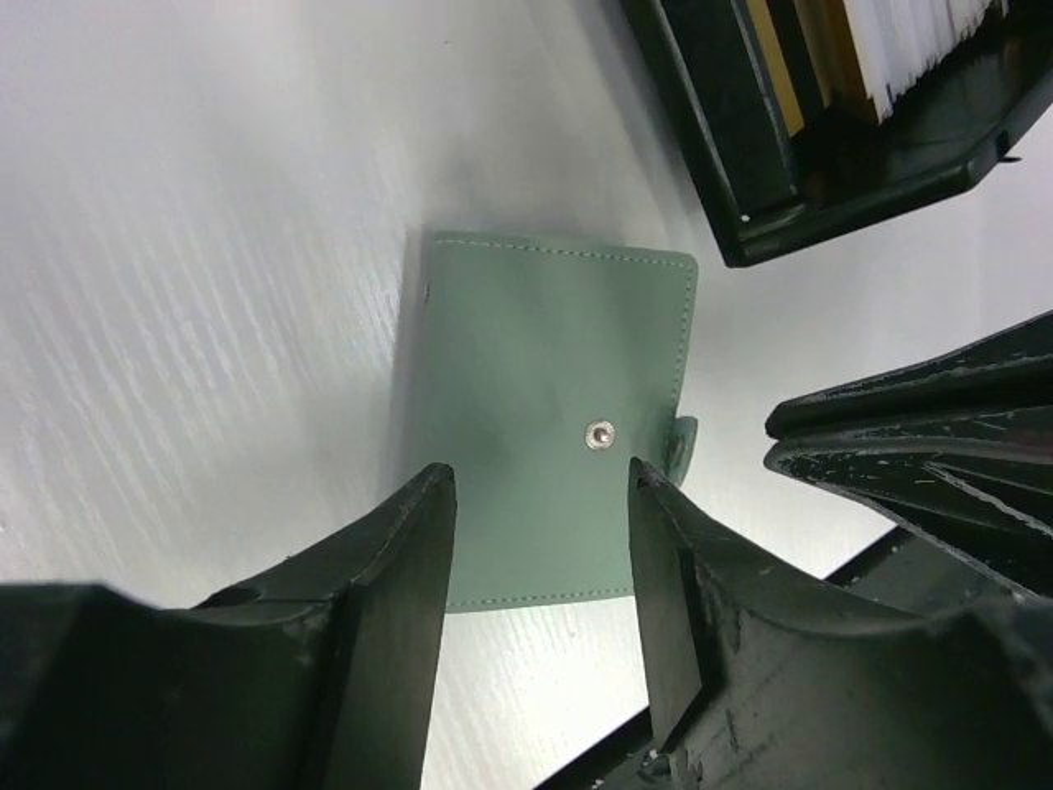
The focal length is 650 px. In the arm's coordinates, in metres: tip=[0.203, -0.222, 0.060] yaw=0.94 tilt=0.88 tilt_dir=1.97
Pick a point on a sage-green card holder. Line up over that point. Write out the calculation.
Sage-green card holder: pixel (553, 346)
Spot straight below the gripper: (464, 445)
Gap right in the picture: about 0.025 m
Gap up in the picture: about 0.028 m
Picture right, in the arm's axes = (cos(yaw), sin(yaw)) = (cos(0.94), sin(0.94)) = (0.590, 0.808)
Picture up, in the arm's axes = (-sin(yaw), cos(yaw)) = (-0.808, 0.590)
Move = gap right * picture right + gap up * picture up = 0.025 * (0.590, 0.808) + 0.028 * (-0.808, 0.590) = (-0.008, 0.037) m
New position = tip + move = (0.203, -0.222) + (-0.008, 0.037) = (0.195, -0.185) m
Distance to move = sqrt((-0.008)^2 + 0.037^2) = 0.038 m
Lined up before the move (within 0.02 m)? 0.038 >= 0.02, so no
